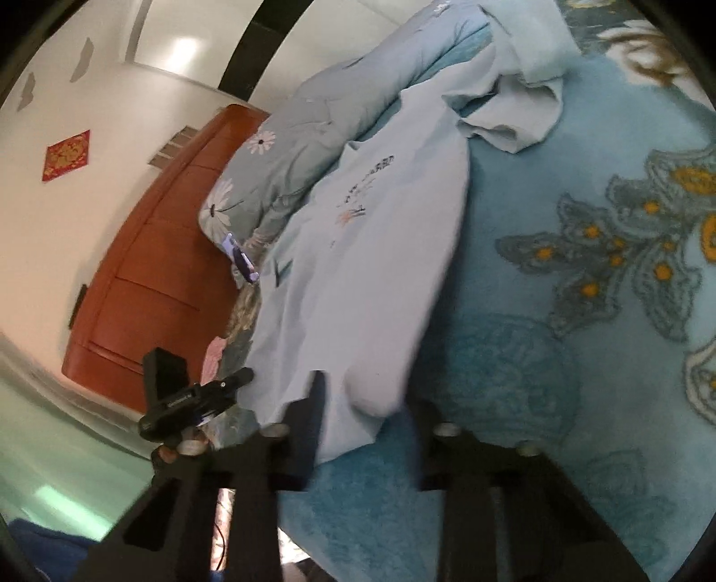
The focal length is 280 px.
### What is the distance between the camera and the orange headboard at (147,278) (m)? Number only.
0.762

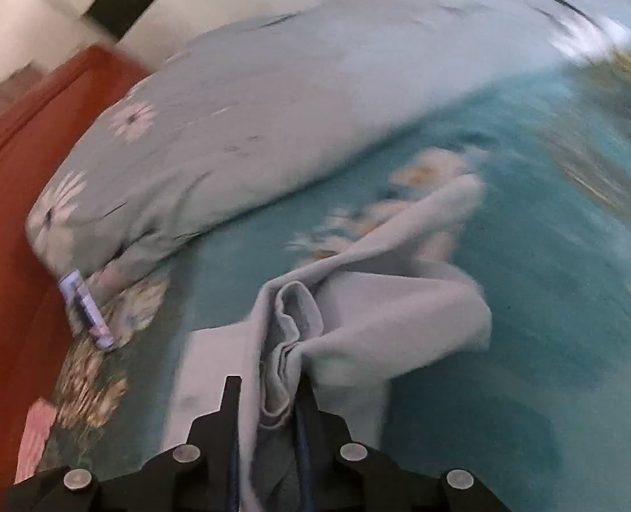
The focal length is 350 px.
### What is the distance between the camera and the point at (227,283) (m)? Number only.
0.421

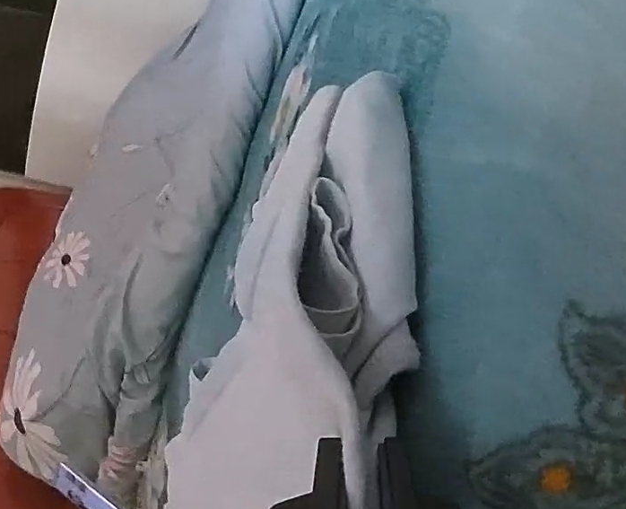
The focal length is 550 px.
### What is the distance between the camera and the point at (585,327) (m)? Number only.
0.095

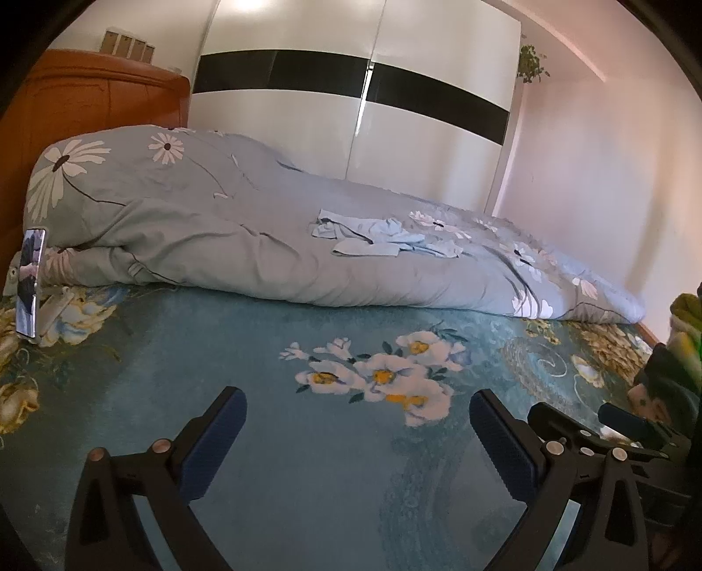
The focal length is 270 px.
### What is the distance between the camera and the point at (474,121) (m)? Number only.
1.326

